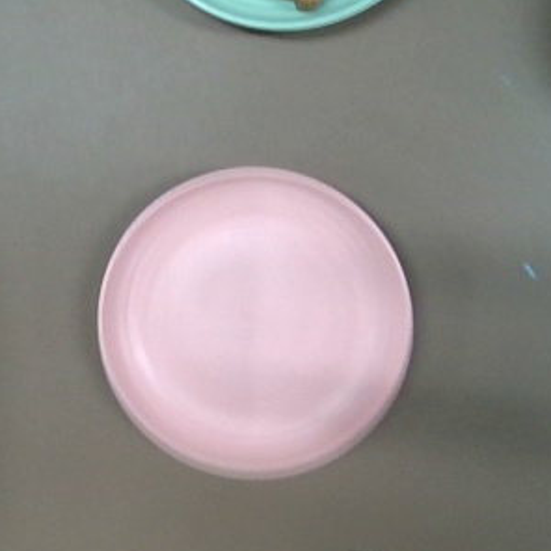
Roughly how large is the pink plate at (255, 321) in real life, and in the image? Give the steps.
True size ≈ 20.1 cm
Edges: (99, 322), (410, 322)
Size in the image = 410 - 99 = 311 px
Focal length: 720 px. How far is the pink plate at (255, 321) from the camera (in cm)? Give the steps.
Depth = focal length · true size / size in the image = 720 · 20.1 / 311 = 46.5 cm
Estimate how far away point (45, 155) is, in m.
0.475
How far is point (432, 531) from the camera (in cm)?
50.0
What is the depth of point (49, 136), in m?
0.472
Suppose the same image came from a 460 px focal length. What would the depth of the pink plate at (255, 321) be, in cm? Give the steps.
Depth = focal length · true size / size in the image = 460 · 20.1 / 311 = 29.7 cm
